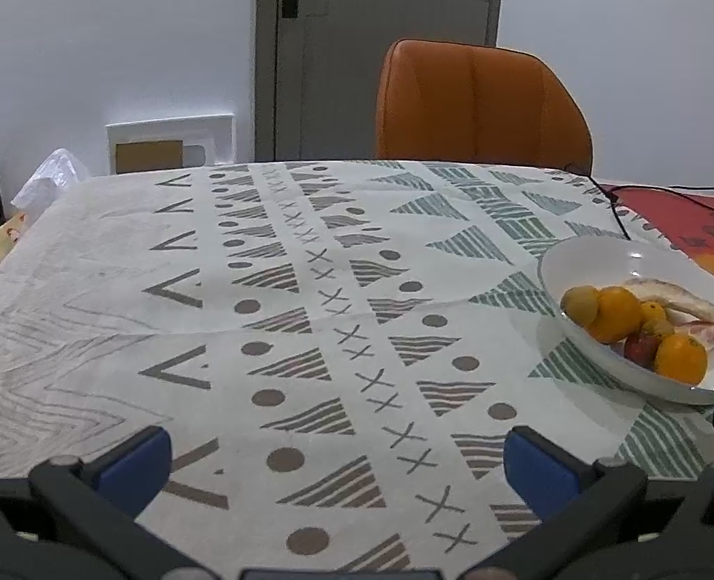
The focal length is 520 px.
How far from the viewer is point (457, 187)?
22.70 inches

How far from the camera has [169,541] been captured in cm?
19.2

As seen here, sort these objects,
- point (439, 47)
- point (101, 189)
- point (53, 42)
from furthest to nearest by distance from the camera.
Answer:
point (53, 42), point (439, 47), point (101, 189)

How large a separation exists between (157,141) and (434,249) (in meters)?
1.47

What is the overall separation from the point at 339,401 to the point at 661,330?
0.23m

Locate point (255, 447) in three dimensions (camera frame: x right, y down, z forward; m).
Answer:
(-0.050, 0.078, 0.244)

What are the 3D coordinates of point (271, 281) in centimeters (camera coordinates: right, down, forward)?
(-6.2, -0.6, 37.3)

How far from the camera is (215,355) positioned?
30.5 cm

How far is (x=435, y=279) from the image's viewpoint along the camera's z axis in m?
0.40

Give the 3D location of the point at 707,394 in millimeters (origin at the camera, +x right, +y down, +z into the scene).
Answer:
(207, 59, 249)

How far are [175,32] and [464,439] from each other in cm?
167.7

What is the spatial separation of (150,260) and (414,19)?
1609mm

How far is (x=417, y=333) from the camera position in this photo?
1.116 feet

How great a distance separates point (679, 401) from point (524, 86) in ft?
2.69

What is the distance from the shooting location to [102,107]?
5.057ft

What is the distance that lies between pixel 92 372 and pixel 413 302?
0.22 metres

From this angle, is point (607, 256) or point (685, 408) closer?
point (685, 408)

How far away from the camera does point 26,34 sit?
4.359 feet

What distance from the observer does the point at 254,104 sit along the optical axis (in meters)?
1.68

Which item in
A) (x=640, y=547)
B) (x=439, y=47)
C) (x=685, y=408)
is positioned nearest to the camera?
(x=640, y=547)

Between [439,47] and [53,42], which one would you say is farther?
[53,42]

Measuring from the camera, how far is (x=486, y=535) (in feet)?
0.68

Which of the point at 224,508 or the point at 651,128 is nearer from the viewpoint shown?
the point at 224,508
